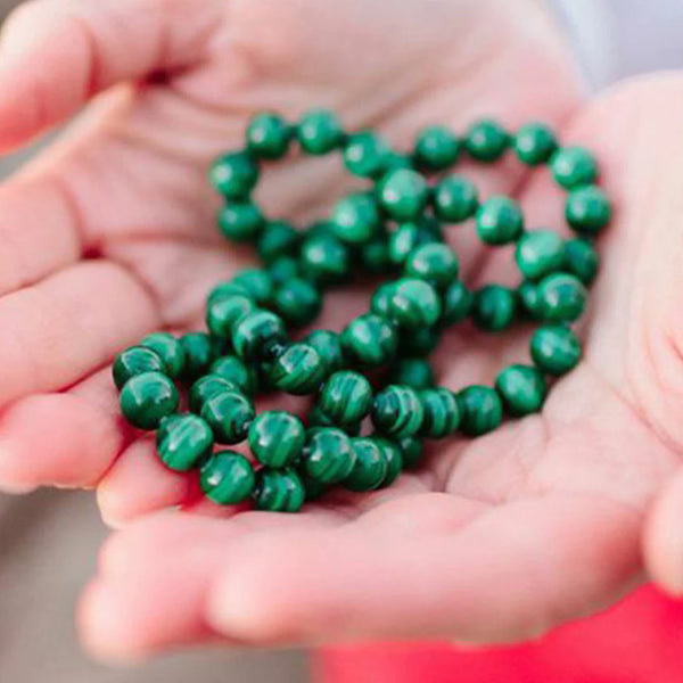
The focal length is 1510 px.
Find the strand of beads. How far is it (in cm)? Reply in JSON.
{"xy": [376, 336], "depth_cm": 22.7}
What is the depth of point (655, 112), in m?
0.248
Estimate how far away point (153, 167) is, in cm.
25.6
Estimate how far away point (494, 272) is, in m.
0.254
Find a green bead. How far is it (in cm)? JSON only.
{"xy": [148, 400], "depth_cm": 20.4}
